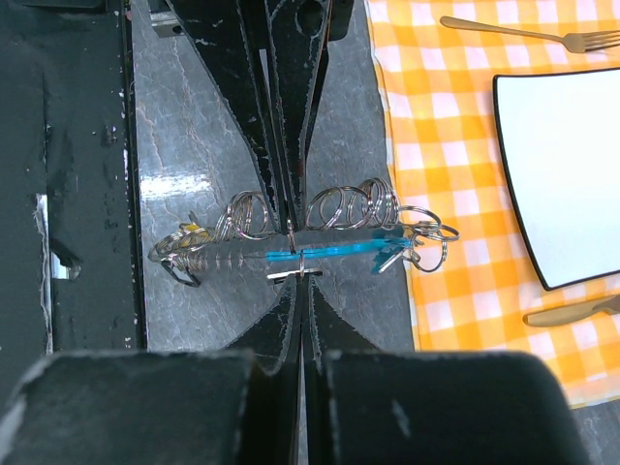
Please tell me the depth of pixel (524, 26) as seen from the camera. 41 centimeters
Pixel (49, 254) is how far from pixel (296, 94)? 27 centimeters
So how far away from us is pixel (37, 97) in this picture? 30 centimeters
